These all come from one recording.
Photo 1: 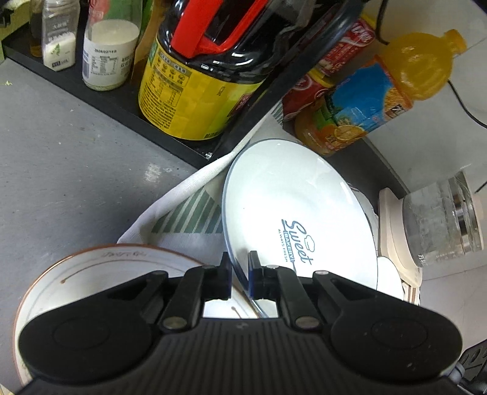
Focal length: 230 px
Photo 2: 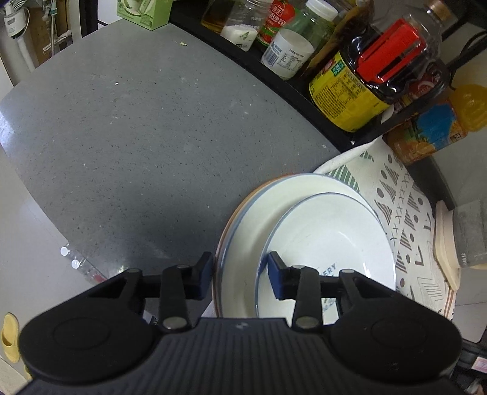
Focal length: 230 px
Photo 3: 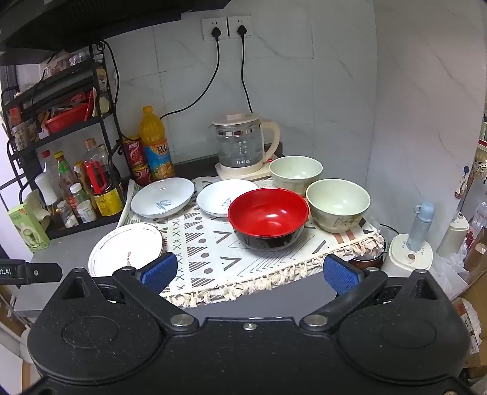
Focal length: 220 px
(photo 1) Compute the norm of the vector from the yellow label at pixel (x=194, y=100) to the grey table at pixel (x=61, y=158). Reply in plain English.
Measured in 3D, the distance from the yellow label at pixel (x=194, y=100) to the grey table at pixel (x=61, y=158) is 0.130 m.
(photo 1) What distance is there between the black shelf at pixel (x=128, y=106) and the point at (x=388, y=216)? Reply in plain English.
Straight-line distance, the black shelf at pixel (x=128, y=106) to the point at (x=388, y=216): 0.421 m.
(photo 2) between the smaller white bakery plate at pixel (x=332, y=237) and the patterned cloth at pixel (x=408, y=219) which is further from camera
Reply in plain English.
As for the smaller white bakery plate at pixel (x=332, y=237) and the patterned cloth at pixel (x=408, y=219), the farther away is the patterned cloth.
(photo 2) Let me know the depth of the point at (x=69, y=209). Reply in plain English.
Looking through the camera, the point at (x=69, y=209) is about 0.154 m away.
